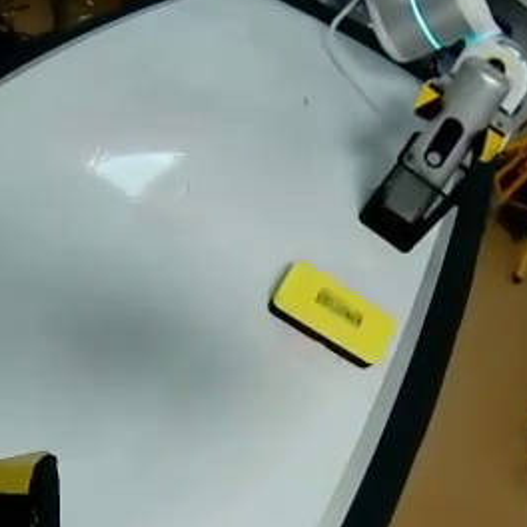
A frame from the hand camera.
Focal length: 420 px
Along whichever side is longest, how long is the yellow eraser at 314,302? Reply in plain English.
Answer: The overall length of the yellow eraser at 314,302 works out to 11 cm.
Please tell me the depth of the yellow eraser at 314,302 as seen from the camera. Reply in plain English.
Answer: From the look of it, the yellow eraser at 314,302 is 36 cm from the camera.
